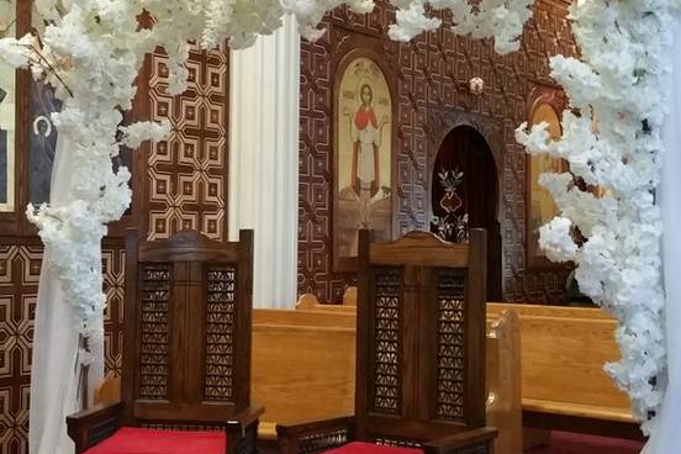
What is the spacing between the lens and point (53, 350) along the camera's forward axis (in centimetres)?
486

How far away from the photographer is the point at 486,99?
11000 mm

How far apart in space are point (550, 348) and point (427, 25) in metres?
2.15

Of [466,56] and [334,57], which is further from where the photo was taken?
[466,56]

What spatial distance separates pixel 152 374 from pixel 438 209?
634cm

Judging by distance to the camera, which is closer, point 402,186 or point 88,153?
point 88,153

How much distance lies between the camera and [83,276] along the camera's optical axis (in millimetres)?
4734

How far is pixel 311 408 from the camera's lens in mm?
5457

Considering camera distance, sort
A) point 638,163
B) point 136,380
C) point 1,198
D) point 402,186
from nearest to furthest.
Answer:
point 638,163, point 136,380, point 1,198, point 402,186

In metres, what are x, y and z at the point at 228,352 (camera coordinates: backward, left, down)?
(-4.65, 0.48, 0.53)

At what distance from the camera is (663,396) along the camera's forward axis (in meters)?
3.91

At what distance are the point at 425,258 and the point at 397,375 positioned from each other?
47 cm

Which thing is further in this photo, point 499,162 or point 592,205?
point 499,162

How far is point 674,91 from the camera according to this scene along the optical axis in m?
3.93

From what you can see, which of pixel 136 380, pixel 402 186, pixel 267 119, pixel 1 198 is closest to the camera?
pixel 136 380

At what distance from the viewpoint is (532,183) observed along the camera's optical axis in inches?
464

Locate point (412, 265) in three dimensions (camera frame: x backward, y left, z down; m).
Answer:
(-4.27, -0.28, 0.15)

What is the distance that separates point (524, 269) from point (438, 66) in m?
2.54

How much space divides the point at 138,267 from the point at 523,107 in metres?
7.66

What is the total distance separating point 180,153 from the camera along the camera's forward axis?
23.2 ft

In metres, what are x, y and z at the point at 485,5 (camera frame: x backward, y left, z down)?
(-4.23, -0.56, -0.86)

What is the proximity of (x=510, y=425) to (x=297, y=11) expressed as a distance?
2050 mm

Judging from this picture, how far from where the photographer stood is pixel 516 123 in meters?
11.6
